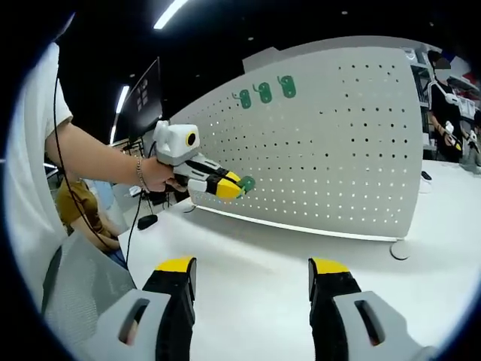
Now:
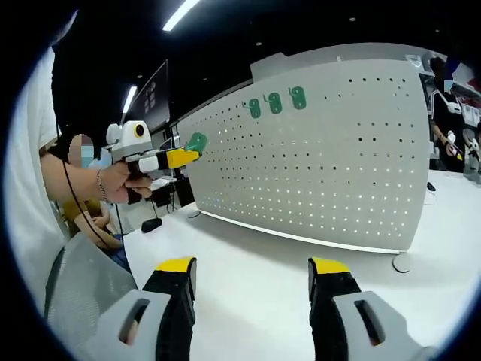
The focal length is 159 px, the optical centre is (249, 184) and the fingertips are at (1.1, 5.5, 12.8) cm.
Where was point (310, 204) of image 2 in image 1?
[303, 192]
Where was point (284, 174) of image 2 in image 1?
[276, 163]
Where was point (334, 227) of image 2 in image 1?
[328, 215]
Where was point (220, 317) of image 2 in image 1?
[220, 313]
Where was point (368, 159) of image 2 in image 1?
[360, 145]
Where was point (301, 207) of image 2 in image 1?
[295, 196]
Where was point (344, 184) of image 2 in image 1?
[337, 171]
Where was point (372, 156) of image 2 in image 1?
[364, 141]
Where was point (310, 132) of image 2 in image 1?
[300, 120]
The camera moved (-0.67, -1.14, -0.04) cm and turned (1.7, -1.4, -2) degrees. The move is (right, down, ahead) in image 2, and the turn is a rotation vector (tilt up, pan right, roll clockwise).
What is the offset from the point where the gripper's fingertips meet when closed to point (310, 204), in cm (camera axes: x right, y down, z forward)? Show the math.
Match in image 1: (303, 192)
Lens distortion: small
Without the rotation = (303, 192) rotated by (-1.7, 1.4, 2) degrees = (307, 199)
Parallax in y = 199 - 204 = -5 px, too small to triangulate
Estimated depth ≈ 31.6 cm
Right of the camera ≈ 12.8 cm
Down from the camera ≈ 4.1 cm
From the fingertips = (right, down, depth) - fingertips = (12.8, 4.1, 31.6) - (1.1, 5.5, 12.8) = (11.7, -1.4, 18.8) cm
Is that point where the fingertips would close? no
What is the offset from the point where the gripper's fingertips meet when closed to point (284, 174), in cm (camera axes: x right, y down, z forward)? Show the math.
Match in image 1: (276, 163)
Lens distortion: small
Without the rotation = (276, 163) rotated by (-1.7, 1.4, 2) degrees = (281, 169)
Parallax in y = 169 - 174 = -5 px, too small to triangulate
Estimated depth ≈ 33.4 cm
Right of the camera = (x - centre x) × depth / focal length = (284 - 249) × 33.4 / 159 = 7.4 cm
Down from the camera = (y - centre y) × depth / focal length = (174 - 184) × 33.4 / 159 = -2.1 cm
From the fingertips = (right, down, depth) - fingertips = (7.4, -2.1, 33.4) - (1.1, 5.5, 12.8) = (6.3, -7.6, 20.6) cm
Is that point where the fingertips would close? no
